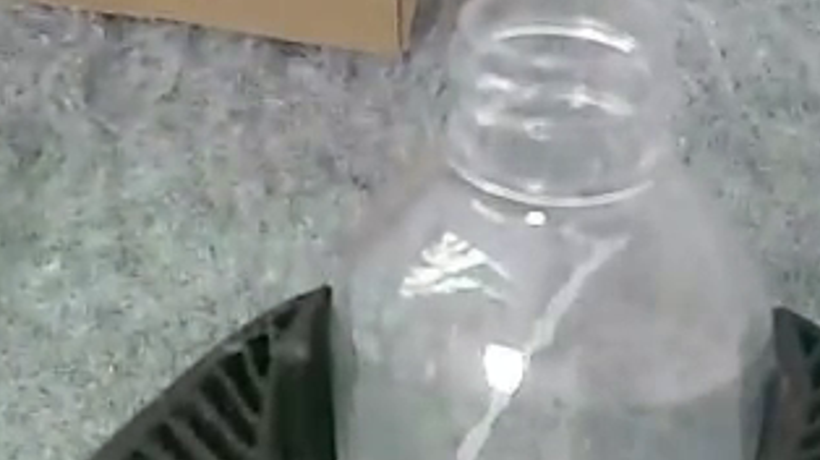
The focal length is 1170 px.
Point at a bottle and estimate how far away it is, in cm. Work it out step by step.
Location: (549, 375)
Endpoints: (335, 376), (763, 376)
Size in the image = 763 − 335 = 428 px
Actual size ≈ 4.6 cm
Depth = focal length × actual size / size in the image = 1170 × 4.6 / 428 = 12.6 cm
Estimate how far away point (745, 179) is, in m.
0.24
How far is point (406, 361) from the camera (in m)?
0.12
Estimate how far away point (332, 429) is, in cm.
13.0
